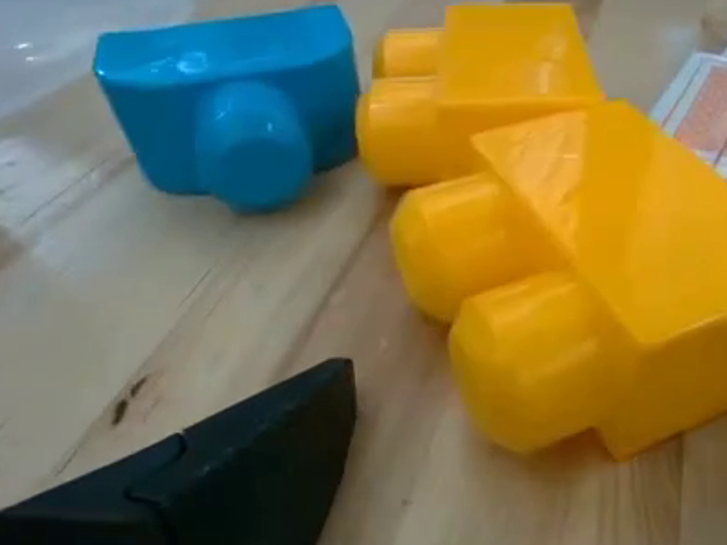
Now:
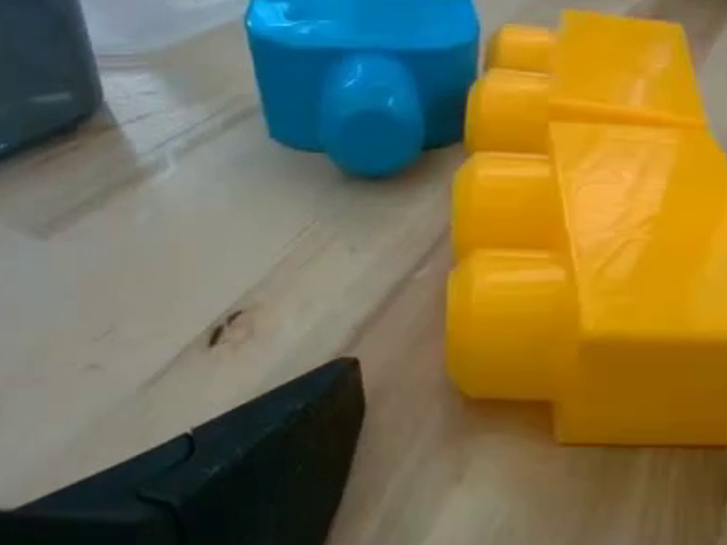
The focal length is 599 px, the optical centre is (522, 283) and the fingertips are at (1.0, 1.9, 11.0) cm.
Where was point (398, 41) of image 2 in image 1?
[268, 63]
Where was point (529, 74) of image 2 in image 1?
[420, 79]
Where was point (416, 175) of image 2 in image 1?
[312, 199]
